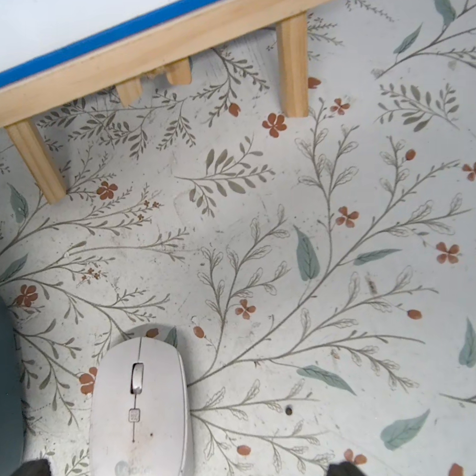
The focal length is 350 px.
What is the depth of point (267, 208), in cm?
24.0
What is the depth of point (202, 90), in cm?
26.3
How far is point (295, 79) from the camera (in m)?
0.222
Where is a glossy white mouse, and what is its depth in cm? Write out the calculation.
Location: (141, 425)
Opposite edges: (89, 434), (191, 430)
Span in the image = √((191 − 89)² + (434 − 430)²) = 102 px
Real span ≈ 5.8 cm
Depth = focal length × real span / span in the image = 350 × 5.8 / 102 = 19.9 cm
